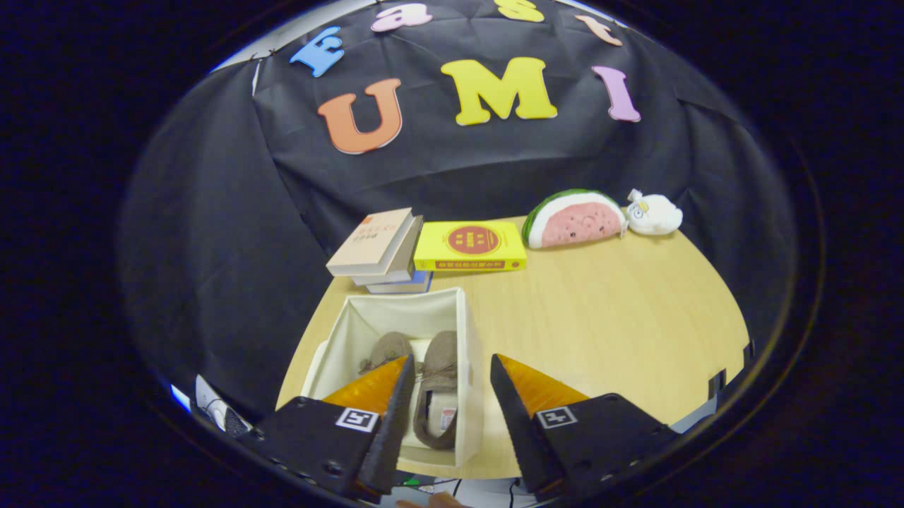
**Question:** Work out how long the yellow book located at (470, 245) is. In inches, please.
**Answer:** ~10 inches

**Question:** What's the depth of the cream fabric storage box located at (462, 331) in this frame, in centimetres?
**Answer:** ~24 centimetres

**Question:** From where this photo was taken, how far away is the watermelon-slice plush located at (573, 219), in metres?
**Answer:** ~0.51 metres

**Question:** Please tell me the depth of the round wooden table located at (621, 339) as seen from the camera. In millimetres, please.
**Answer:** ~314 millimetres

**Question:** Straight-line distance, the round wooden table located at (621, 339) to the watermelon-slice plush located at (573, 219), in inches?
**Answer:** ~14 inches

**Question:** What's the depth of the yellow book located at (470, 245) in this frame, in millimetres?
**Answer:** ~547 millimetres

